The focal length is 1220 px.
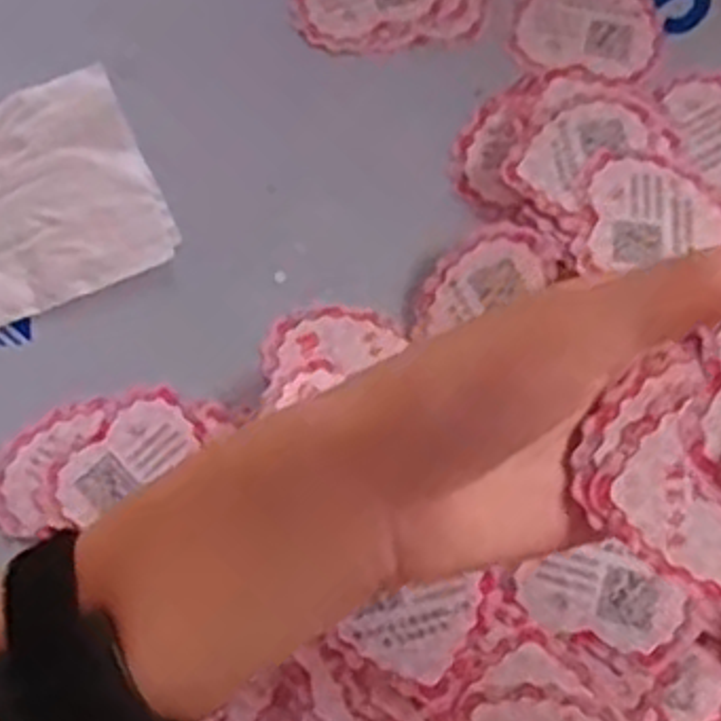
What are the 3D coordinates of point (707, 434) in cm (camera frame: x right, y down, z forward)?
(8.8, 1.9, 31.9)

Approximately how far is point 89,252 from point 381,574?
0.645ft

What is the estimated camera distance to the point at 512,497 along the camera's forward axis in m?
0.31

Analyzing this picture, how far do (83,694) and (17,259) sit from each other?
0.20 metres

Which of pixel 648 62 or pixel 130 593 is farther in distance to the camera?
pixel 648 62

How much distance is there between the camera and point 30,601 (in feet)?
1.00

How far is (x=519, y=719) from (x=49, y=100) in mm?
277

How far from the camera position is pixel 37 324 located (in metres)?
0.43

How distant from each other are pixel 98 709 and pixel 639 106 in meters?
0.30

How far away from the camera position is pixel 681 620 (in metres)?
0.39

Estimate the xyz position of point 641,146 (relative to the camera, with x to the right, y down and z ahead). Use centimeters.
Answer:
(10.3, -7.9, 45.5)

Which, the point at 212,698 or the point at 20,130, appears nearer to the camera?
the point at 212,698

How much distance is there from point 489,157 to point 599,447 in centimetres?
17.1

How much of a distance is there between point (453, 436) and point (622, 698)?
148mm

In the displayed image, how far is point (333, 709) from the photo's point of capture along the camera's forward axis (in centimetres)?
38.1

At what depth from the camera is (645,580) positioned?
0.40 meters

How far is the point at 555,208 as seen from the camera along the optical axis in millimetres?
441

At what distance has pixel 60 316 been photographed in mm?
437

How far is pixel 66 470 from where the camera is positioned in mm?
417

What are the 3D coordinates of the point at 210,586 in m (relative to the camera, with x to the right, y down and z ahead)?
(-0.037, 0.055, 0.300)

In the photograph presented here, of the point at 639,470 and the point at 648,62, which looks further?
the point at 648,62
